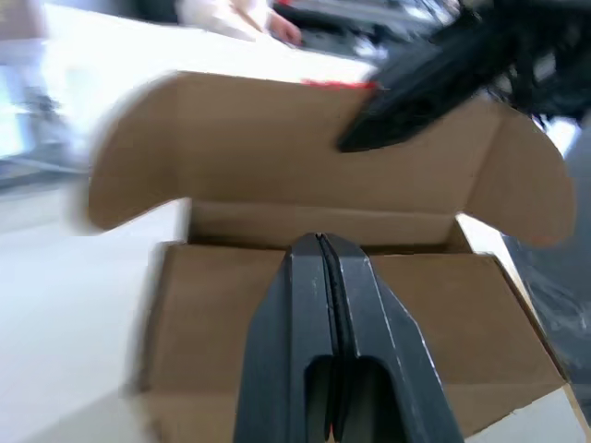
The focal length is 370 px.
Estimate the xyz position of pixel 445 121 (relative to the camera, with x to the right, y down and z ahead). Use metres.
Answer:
(0.065, -0.043, 0.153)

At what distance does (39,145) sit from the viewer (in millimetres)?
297

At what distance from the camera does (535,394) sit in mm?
133

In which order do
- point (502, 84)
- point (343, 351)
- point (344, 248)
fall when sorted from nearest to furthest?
point (343, 351), point (344, 248), point (502, 84)

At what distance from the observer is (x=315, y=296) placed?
6.4cm

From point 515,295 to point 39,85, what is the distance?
44.7 cm

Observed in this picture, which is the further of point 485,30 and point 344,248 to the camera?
point 485,30

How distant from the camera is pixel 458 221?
19.6 centimetres

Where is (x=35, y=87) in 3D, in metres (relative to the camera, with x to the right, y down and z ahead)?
(-0.259, -0.137, 0.360)

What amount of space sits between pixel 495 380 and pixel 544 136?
0.383 ft

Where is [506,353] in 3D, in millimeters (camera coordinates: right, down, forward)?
(80, 49, 134)

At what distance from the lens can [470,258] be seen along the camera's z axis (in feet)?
0.540

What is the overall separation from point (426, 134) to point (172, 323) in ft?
0.430

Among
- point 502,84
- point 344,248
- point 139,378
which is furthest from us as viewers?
point 502,84

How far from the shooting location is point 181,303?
126 millimetres

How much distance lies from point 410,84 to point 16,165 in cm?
29.0

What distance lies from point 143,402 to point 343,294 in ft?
0.270

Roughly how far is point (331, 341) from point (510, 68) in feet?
0.493

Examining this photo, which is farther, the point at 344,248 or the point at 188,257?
the point at 188,257

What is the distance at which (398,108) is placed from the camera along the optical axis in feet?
0.479

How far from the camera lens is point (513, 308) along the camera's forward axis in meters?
0.149

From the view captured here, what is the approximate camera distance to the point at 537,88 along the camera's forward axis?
0.155 m

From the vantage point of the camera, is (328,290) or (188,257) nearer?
(328,290)
